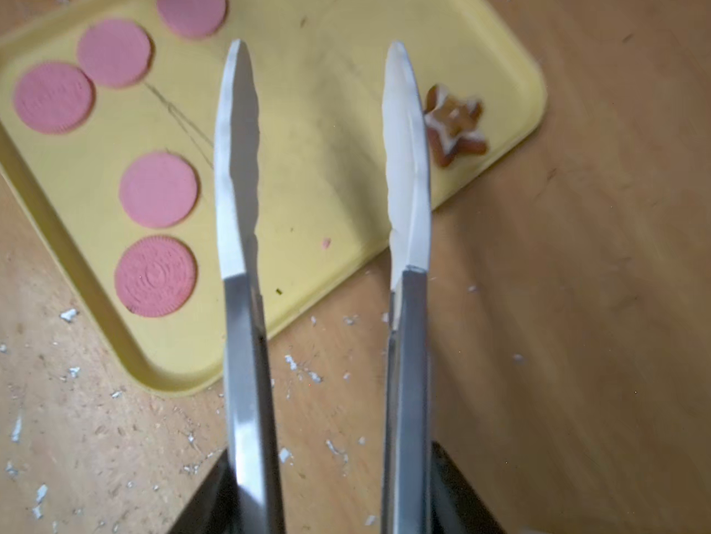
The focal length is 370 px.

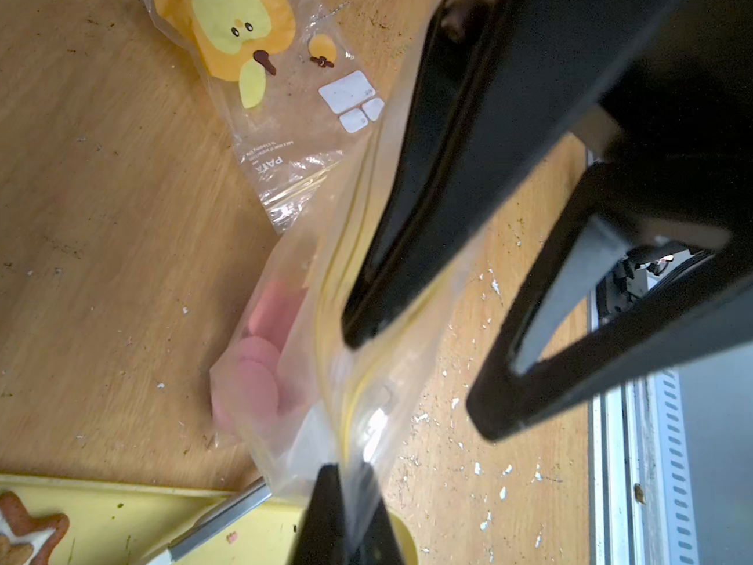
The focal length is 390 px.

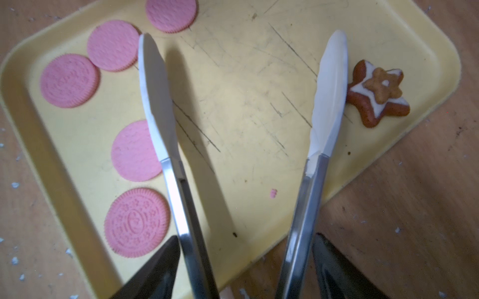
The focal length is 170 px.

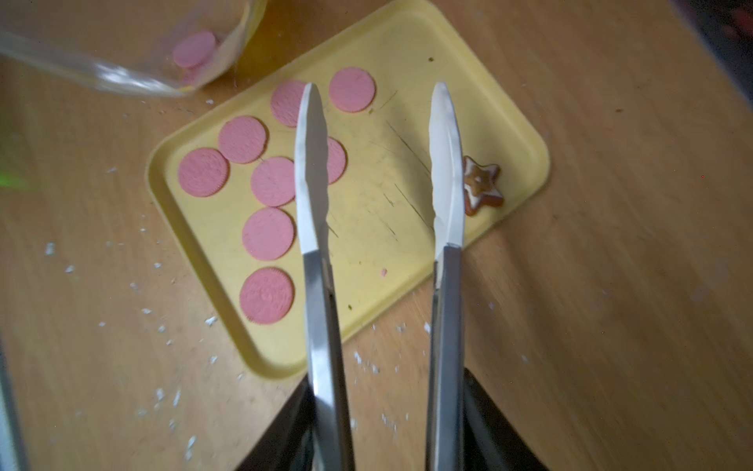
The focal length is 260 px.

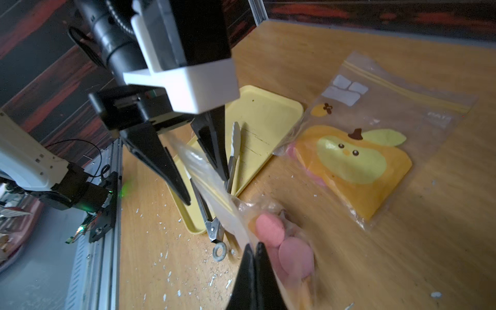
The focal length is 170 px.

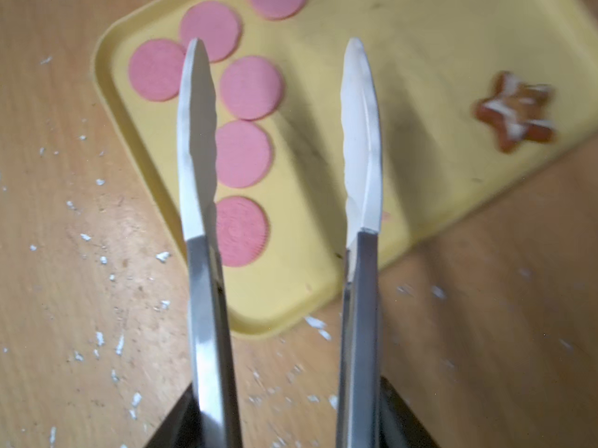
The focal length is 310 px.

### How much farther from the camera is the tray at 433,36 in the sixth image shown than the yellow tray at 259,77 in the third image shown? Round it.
8 cm.

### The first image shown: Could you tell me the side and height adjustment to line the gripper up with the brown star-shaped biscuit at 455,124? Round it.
Right: 8 cm, then up: 5 cm.

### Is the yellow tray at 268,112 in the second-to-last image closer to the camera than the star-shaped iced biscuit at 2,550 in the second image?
Nope.

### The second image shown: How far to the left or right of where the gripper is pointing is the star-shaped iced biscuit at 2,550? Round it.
Left: 16 cm.

